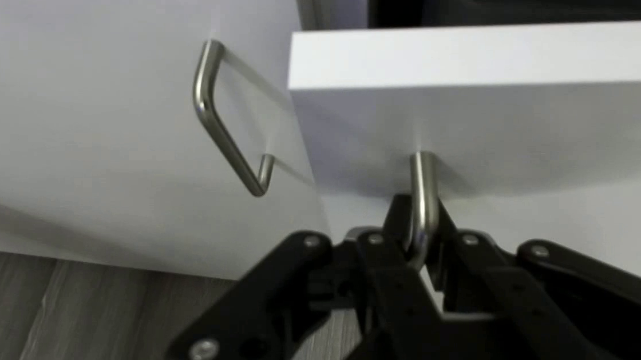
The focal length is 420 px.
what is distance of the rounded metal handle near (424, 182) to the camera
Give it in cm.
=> about 13.6 cm
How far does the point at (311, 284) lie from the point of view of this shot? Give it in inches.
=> about 4.1 in
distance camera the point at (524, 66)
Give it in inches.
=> about 4.2 in
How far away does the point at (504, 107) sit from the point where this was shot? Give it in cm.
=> about 11.5 cm
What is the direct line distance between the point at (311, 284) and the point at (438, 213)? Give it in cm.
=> about 5.3 cm
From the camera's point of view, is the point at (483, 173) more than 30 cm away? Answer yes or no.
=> no
